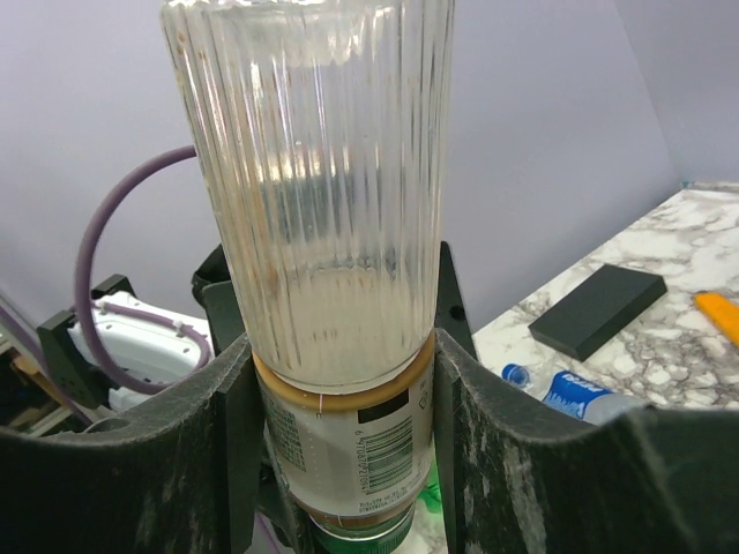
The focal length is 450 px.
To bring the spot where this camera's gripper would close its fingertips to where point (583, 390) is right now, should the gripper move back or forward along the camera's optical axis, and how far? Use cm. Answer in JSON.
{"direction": "forward", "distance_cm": 32.0}

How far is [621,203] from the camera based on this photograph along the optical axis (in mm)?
821

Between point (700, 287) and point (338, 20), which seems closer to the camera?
point (338, 20)

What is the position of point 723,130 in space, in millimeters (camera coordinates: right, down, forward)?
(552, -236, 705)

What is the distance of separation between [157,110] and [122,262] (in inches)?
8.78

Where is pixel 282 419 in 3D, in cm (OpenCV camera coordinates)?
(-2.2, 3.3, 10.8)

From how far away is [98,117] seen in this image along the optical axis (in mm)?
608

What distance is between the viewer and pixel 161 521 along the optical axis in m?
0.07

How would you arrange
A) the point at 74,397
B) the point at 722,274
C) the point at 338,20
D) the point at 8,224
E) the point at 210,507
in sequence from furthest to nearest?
1. the point at 8,224
2. the point at 722,274
3. the point at 74,397
4. the point at 210,507
5. the point at 338,20

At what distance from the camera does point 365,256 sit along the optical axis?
8.4cm

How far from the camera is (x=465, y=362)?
0.11 m

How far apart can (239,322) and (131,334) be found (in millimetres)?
250

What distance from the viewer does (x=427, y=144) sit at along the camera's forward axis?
0.08 meters

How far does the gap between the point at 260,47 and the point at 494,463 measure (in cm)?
7.5

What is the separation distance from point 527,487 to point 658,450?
2.6 centimetres

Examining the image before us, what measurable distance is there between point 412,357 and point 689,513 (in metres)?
0.07

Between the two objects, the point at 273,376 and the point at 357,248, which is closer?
the point at 357,248

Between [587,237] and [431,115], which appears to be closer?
[431,115]

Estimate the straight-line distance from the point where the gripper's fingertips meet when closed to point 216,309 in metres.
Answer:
0.09

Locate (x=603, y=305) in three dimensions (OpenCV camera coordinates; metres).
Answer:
(0.311, 0.034, 0.607)

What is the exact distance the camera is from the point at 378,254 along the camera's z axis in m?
0.08

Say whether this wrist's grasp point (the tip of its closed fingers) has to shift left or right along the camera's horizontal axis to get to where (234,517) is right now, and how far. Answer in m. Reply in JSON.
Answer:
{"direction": "left", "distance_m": 0.026}

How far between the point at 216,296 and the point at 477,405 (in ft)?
0.50

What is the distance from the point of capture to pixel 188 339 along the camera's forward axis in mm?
387

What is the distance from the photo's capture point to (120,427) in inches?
2.86

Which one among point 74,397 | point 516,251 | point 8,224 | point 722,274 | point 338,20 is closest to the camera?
point 338,20

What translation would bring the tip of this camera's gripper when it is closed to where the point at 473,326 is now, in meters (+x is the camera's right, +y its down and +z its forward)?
(0.187, 0.063, 0.665)
